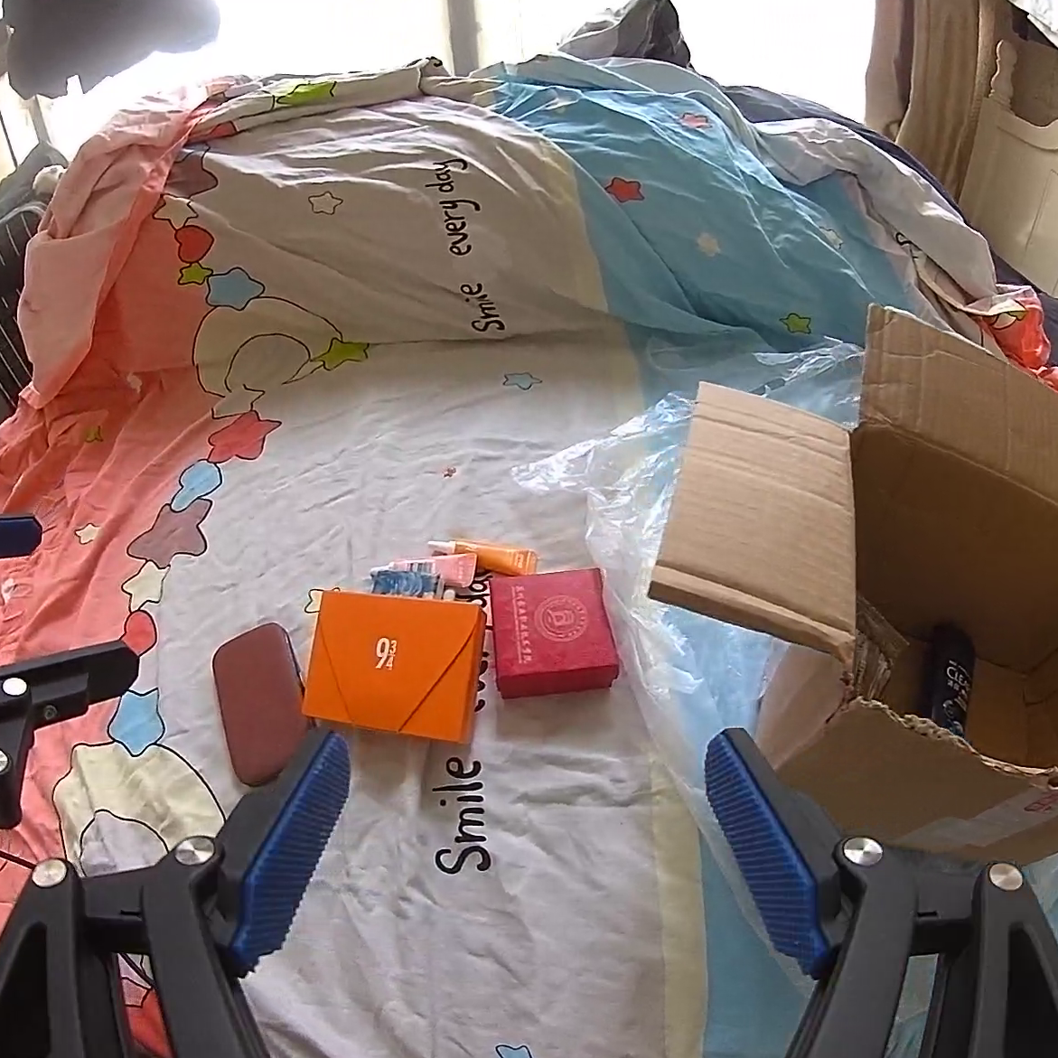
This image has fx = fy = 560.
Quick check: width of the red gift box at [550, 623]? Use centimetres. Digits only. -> 7
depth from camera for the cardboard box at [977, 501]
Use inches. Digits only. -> 9
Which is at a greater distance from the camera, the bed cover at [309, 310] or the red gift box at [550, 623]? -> bed cover
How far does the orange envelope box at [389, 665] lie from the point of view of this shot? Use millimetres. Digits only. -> 299
